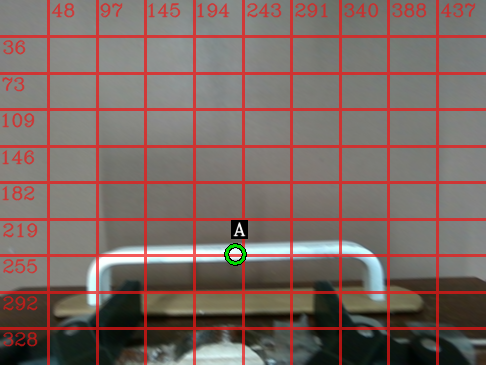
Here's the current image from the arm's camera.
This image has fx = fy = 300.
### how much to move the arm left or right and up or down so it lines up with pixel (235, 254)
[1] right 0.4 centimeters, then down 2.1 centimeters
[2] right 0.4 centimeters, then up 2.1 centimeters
2

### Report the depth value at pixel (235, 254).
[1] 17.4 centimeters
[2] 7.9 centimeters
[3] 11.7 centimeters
1

